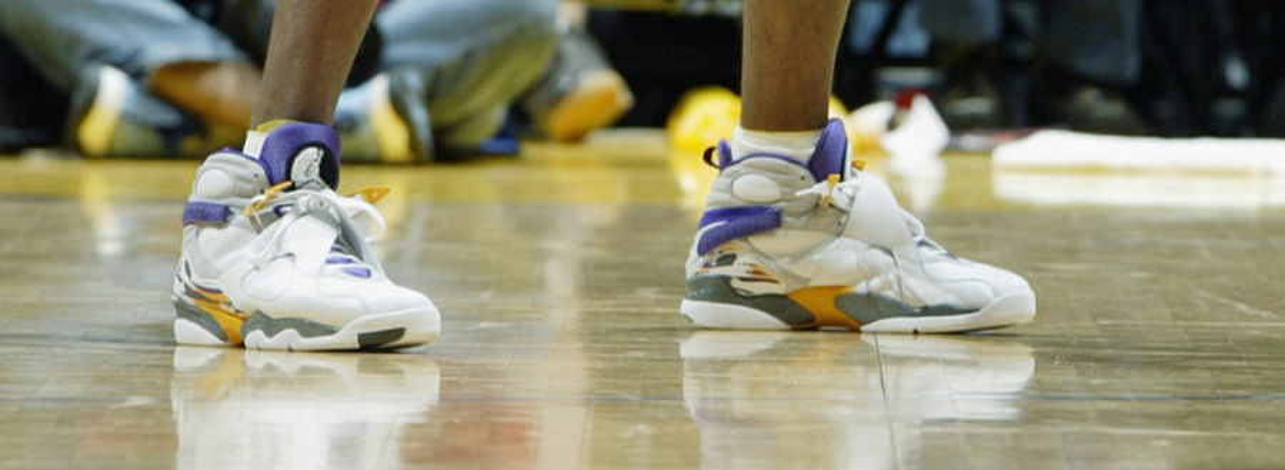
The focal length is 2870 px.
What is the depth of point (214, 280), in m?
2.475
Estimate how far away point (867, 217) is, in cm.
259.9
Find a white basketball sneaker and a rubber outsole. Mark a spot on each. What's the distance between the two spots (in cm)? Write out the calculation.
White basketball sneaker: pixel (833, 255), depth ≈ 259.5 cm
Rubber outsole: pixel (911, 326), depth ≈ 257.4 cm
Difference across the image ≈ 9.4 cm
Depth difference = 259.5 - 257.4 = 2.1 cm
Straight-line distance = √(difference across the image² + depth difference²) = √(9.4² + 2.1²) = 9.6 cm
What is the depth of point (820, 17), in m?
2.541
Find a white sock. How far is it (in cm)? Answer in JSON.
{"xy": [775, 143], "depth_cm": 257.3}
